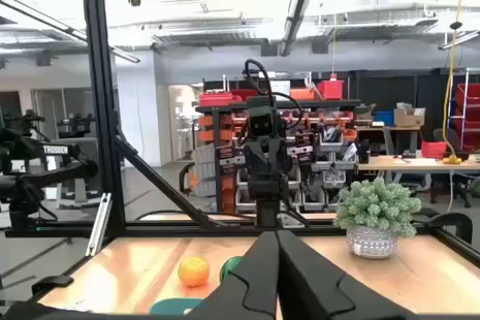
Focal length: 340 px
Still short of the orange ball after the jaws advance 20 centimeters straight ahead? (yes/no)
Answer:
yes
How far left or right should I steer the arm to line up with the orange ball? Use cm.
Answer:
8.9 centimeters to the left
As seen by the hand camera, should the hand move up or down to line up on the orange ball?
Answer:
down
